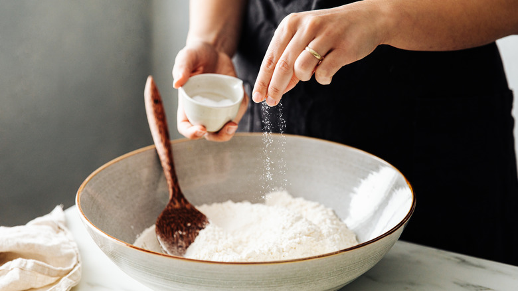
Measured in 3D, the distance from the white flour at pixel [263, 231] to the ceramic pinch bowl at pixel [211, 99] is 16.9 centimetres.
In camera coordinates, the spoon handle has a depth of 68.2 centimetres.
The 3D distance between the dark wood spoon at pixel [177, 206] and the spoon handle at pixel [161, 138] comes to 8.0 centimetres.
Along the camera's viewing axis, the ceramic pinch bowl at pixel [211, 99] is 70.2 centimetres out.
